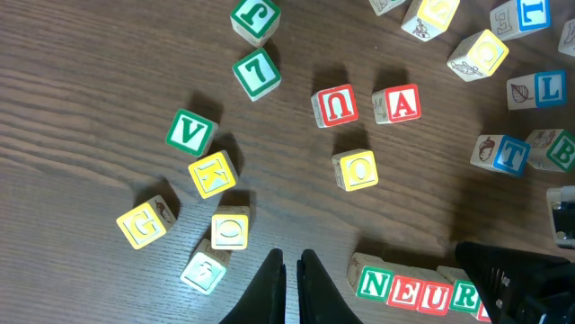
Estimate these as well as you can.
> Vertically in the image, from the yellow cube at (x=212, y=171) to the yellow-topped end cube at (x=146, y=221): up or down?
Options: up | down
down
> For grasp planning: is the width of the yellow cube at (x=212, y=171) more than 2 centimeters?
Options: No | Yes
Yes
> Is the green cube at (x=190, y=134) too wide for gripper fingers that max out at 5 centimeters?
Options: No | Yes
No
